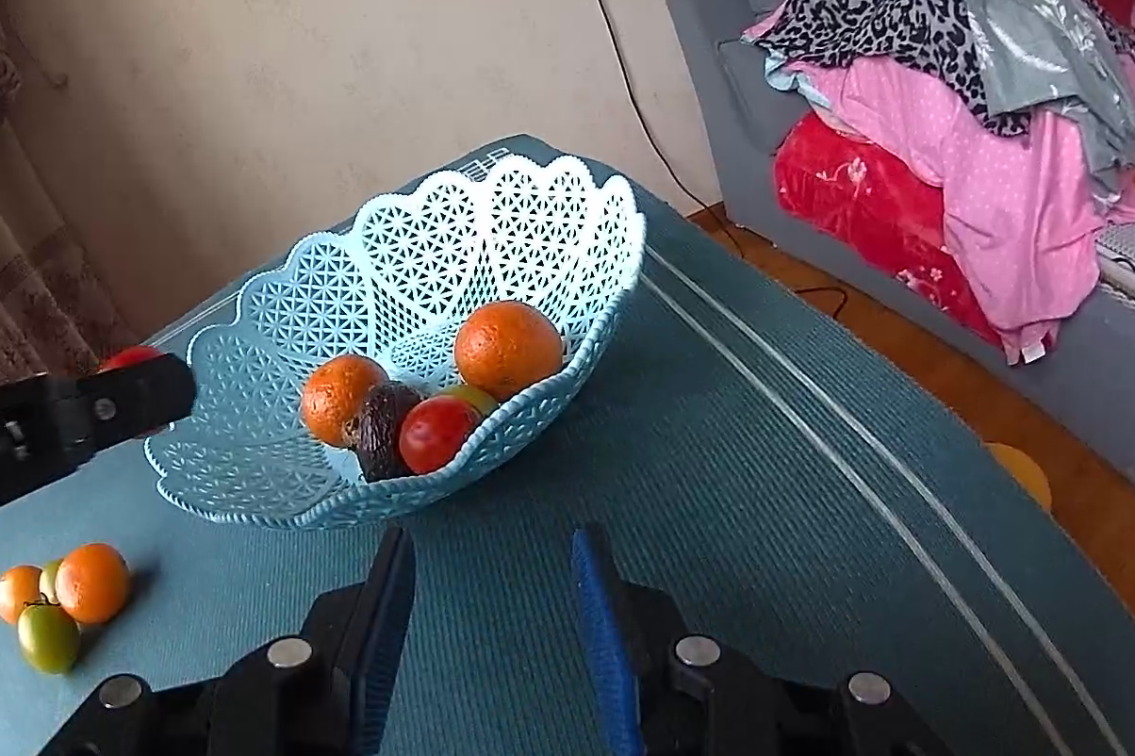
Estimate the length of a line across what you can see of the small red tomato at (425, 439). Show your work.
Physical size ≈ 2.5 cm
Edge pixels: (407, 464), (458, 399)
Size in pixels = sqrt((458 - 407)^2 + (464 - 399)^2) = 83 px
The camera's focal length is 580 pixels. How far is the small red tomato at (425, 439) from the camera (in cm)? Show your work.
Depth = focal length * physical size / size in pixels = 580 * 2.5 / 83 = 17.5 cm
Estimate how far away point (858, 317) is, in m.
1.189
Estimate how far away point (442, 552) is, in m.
0.189
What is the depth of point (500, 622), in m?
0.161
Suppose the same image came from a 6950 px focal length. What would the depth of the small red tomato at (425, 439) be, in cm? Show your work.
Depth = focal length * physical size / size in pixels = 6950 * 2.5 / 83 = 209.3 cm
